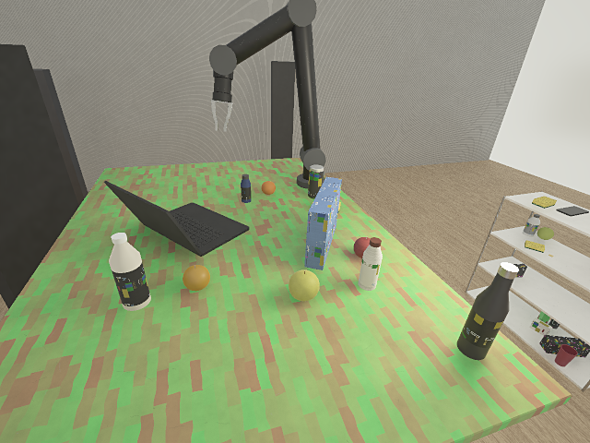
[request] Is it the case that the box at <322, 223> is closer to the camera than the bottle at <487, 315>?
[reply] No
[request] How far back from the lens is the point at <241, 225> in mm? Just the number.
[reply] 1115
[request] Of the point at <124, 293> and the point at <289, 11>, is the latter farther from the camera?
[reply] Yes
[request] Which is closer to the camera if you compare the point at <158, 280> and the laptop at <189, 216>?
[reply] point at <158, 280>
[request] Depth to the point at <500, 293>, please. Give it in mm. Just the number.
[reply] 591
